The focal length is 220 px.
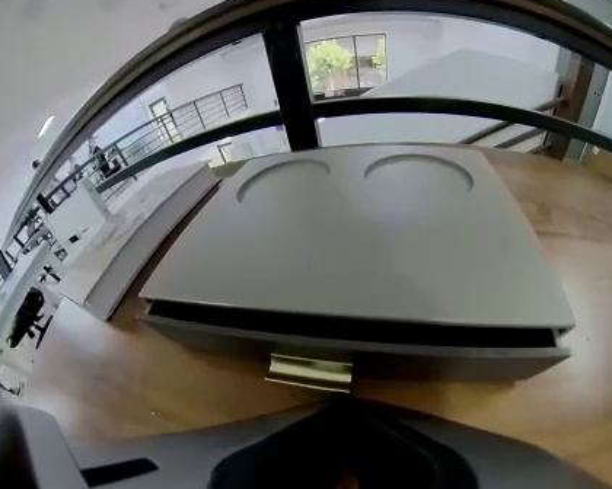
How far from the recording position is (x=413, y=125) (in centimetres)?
156.0

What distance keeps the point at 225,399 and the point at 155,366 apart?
0.270 feet

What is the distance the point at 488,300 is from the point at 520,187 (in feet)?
0.825

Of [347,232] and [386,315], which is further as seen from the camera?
[347,232]

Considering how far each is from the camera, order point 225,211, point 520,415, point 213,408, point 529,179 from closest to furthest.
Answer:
1. point 520,415
2. point 213,408
3. point 225,211
4. point 529,179

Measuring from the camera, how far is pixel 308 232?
0.131 m

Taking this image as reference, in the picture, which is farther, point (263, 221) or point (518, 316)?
point (263, 221)

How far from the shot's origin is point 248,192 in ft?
0.638

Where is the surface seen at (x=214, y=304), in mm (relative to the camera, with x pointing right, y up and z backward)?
(-46, -29, -107)

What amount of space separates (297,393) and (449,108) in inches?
19.27

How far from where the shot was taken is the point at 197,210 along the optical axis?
0.336m

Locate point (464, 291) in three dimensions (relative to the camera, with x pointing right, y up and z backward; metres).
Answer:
(0.067, -0.018, -0.077)

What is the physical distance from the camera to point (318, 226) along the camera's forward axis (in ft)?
0.435

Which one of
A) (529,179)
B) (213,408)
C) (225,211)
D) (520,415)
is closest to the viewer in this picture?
(520,415)

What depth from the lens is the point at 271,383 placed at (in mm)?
119

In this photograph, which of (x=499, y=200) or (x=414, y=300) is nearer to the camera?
(x=414, y=300)

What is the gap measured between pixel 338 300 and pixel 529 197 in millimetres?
278

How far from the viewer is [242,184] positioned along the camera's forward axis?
0.211m

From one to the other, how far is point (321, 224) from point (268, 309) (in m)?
0.060

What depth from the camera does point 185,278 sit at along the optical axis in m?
0.130

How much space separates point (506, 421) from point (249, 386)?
15.5 centimetres

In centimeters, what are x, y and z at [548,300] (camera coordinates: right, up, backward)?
(10.6, -1.9, -6.0)

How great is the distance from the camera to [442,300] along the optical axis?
0.254 feet
